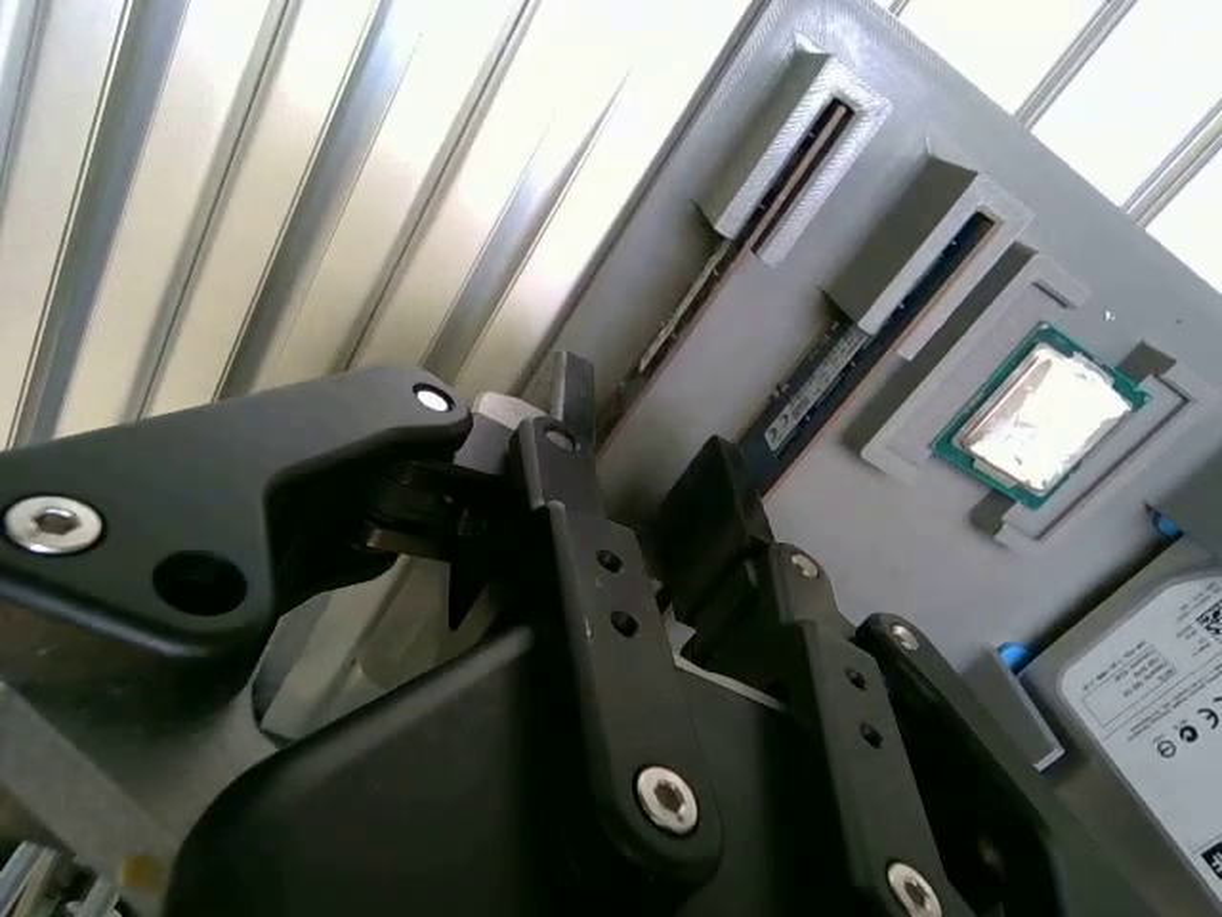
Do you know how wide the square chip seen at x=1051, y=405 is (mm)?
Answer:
36 mm.
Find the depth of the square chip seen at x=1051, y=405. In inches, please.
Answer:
6.9 in.
